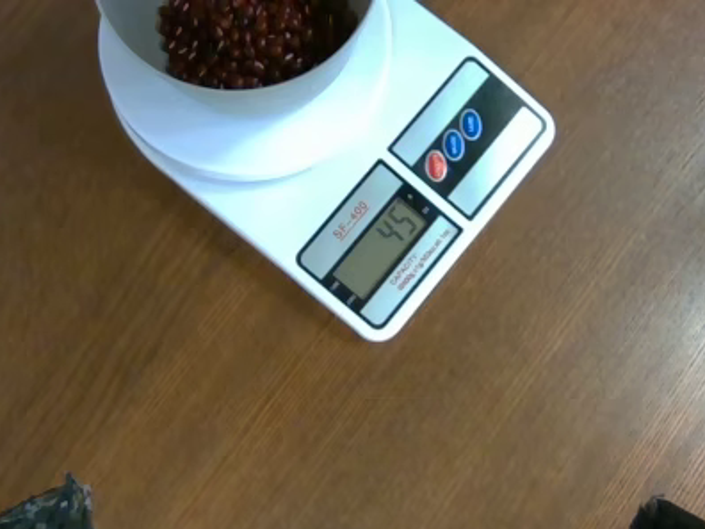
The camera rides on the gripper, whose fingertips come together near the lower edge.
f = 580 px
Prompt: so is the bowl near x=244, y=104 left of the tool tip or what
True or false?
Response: True.

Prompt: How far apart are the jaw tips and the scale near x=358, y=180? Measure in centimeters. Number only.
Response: 22.1

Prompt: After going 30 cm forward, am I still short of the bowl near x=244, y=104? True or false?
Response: False.

